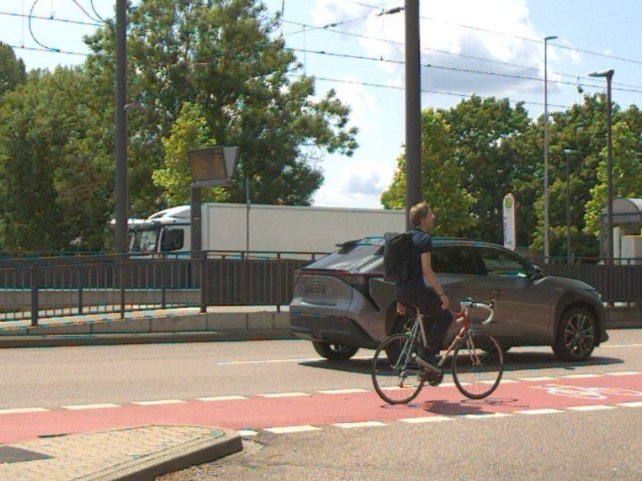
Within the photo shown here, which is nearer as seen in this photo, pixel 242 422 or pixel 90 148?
pixel 242 422

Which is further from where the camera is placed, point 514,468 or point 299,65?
point 299,65

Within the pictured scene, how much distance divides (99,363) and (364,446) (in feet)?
25.2

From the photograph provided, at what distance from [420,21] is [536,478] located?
655 inches

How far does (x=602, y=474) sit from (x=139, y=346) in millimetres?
11931

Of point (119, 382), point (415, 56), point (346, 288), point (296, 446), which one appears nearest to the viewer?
point (296, 446)

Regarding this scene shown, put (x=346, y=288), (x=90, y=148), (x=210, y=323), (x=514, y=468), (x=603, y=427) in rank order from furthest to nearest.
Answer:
(x=90, y=148), (x=210, y=323), (x=346, y=288), (x=603, y=427), (x=514, y=468)

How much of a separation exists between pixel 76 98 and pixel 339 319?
5971 cm

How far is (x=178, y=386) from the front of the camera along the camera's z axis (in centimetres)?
1479

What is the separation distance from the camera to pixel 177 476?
30.0 ft

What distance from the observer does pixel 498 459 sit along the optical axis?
10.0m

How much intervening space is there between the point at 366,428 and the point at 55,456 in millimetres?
3139

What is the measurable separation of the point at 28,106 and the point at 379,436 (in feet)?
228

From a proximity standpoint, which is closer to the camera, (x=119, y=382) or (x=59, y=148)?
(x=119, y=382)

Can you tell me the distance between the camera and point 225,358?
726 inches

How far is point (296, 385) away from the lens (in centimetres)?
1506

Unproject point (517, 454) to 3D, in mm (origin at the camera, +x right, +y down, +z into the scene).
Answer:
(1501, 1564, 10335)

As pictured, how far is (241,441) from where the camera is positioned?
10259mm

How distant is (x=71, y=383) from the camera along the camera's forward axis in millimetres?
14916

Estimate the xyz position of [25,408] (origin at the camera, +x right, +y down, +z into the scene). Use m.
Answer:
(-2.73, 1.49, 12.71)

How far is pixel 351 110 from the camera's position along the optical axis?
74282 mm

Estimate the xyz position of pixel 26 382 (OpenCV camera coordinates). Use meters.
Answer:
(-3.24, 1.49, 15.12)

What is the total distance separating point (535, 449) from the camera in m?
10.6
